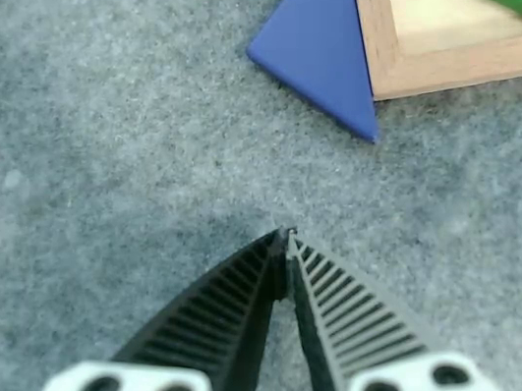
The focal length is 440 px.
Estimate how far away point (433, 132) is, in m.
0.13
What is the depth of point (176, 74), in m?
0.14
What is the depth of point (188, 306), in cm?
9.5
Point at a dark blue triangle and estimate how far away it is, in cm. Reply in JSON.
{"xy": [325, 46], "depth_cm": 12.8}
